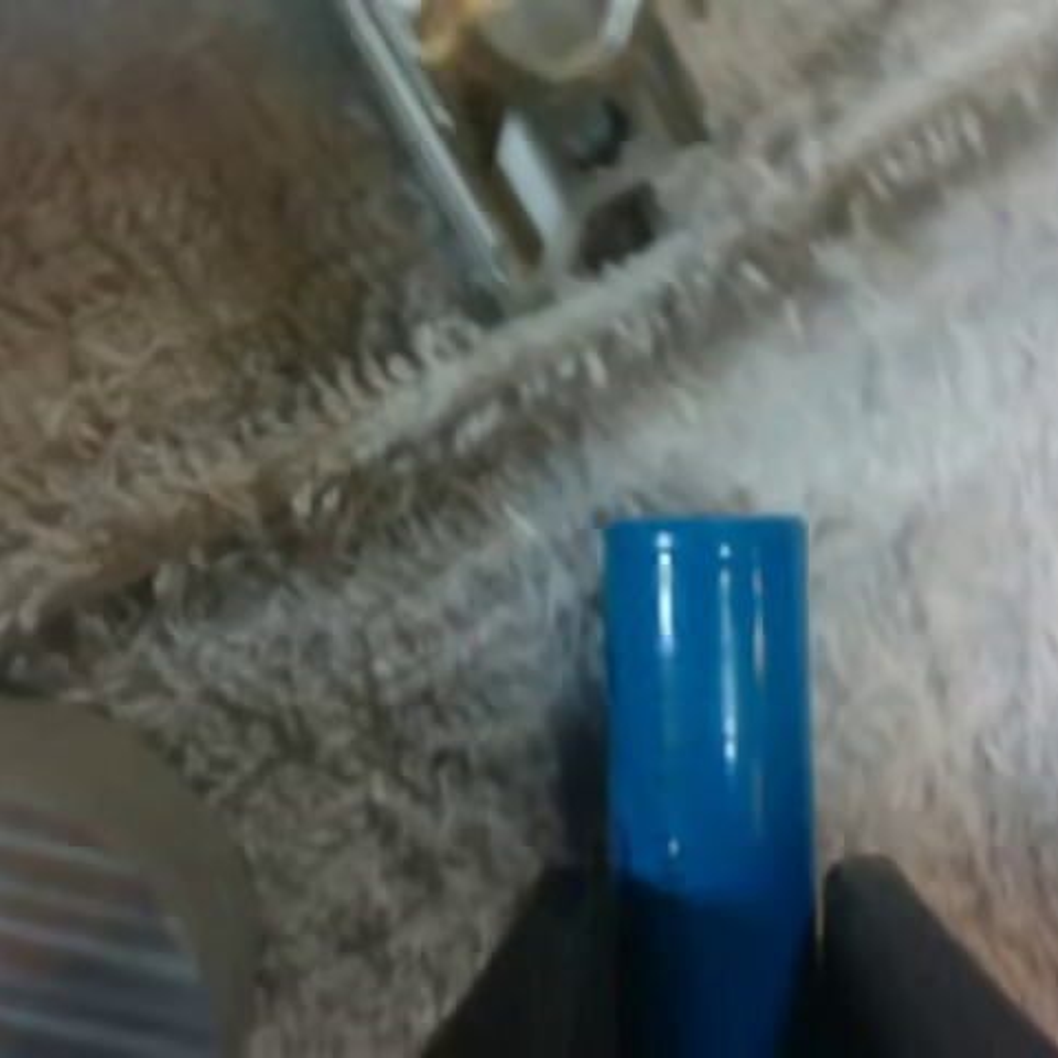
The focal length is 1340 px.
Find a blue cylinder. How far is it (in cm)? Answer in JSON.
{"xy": [704, 594], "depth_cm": 9.7}
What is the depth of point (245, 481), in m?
0.118
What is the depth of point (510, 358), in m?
0.121
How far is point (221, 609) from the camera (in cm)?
11.9
